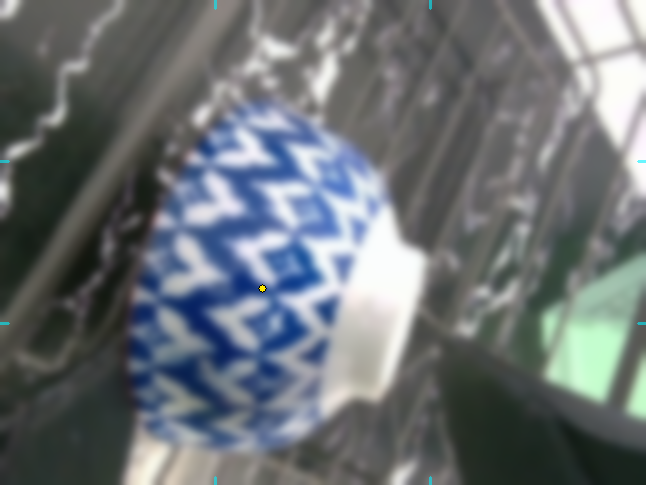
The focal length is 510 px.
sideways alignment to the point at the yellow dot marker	Left: 5 mm
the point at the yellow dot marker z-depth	113 mm
